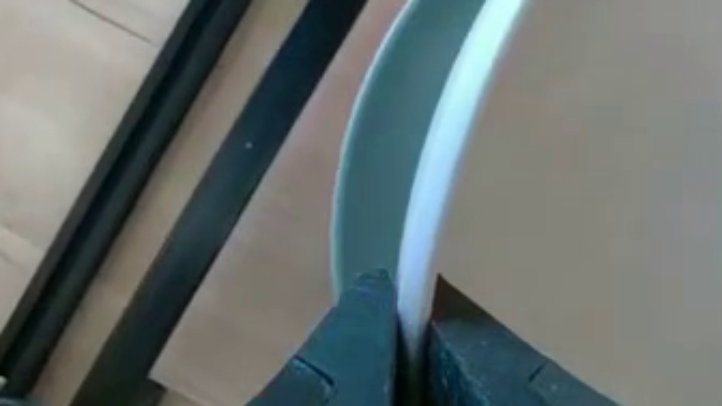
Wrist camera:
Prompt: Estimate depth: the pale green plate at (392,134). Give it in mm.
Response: 160 millimeters

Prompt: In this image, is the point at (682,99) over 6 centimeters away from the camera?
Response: Yes

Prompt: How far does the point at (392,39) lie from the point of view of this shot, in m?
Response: 0.157 meters

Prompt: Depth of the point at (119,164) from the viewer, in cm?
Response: 31.0 centimeters

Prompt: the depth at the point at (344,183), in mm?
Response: 157 millimeters

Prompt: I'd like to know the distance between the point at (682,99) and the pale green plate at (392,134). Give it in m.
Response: 0.062 meters

